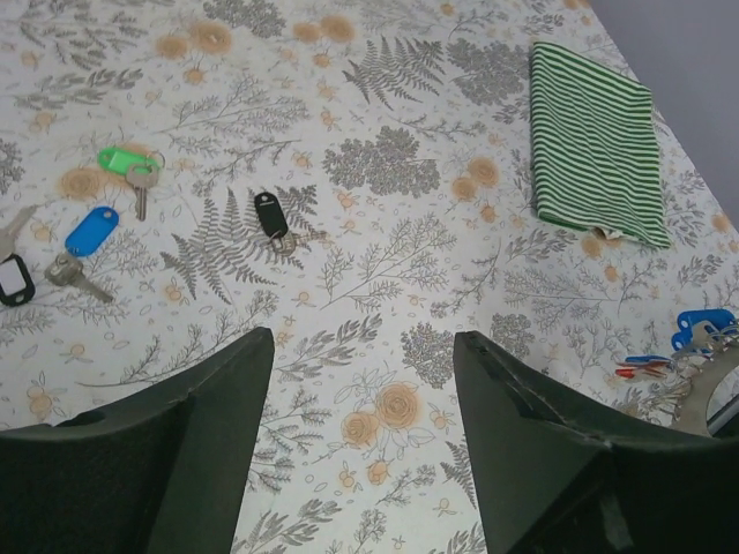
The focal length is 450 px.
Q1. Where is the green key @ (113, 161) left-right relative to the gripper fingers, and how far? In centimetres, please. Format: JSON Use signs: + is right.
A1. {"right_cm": -21.7}

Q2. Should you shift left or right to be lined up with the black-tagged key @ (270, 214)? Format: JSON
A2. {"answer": "left"}

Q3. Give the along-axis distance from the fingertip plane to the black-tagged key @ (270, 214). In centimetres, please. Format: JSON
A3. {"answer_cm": 23.1}

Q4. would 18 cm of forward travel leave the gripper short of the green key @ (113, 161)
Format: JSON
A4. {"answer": true}

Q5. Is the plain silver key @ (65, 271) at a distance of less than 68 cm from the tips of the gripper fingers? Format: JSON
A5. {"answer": true}

